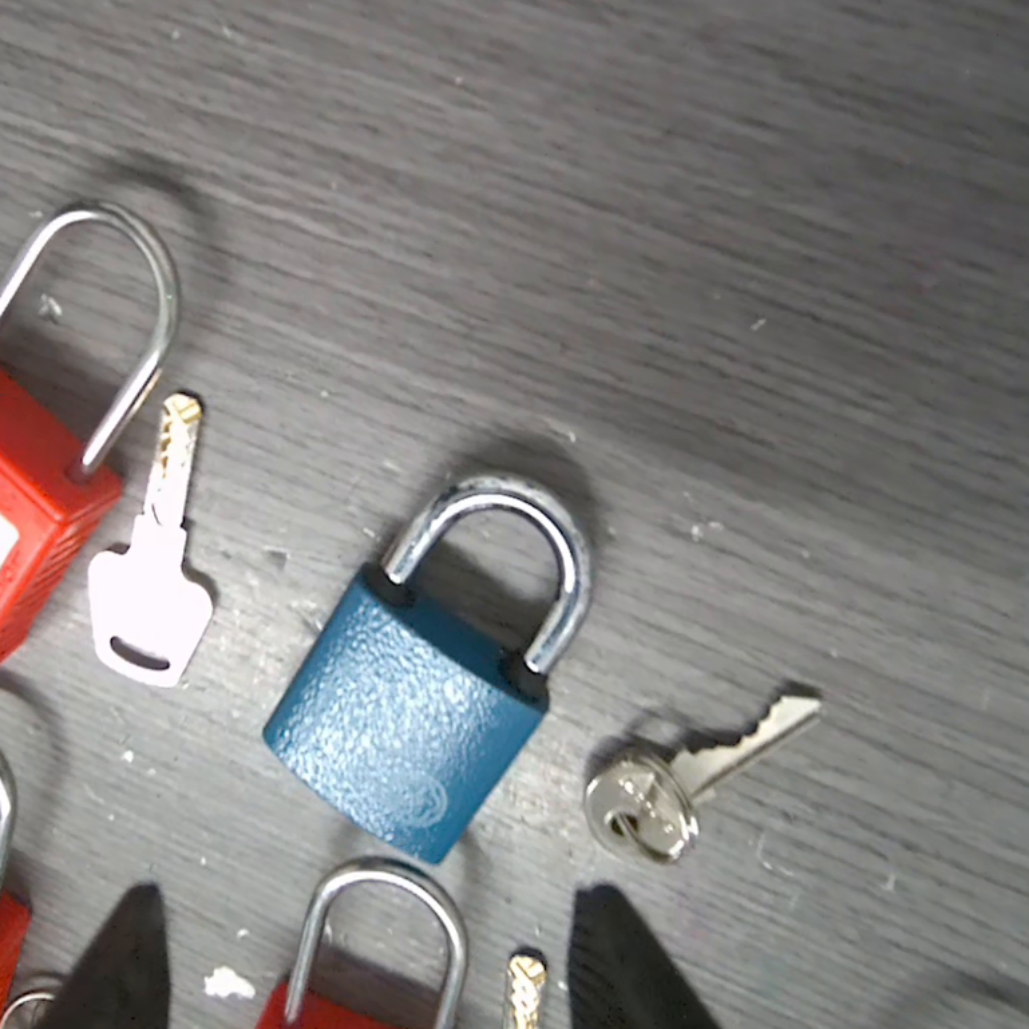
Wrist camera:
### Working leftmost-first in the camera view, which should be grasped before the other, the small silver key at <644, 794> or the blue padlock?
The blue padlock

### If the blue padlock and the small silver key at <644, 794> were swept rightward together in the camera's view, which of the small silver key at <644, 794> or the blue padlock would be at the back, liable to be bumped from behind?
The blue padlock

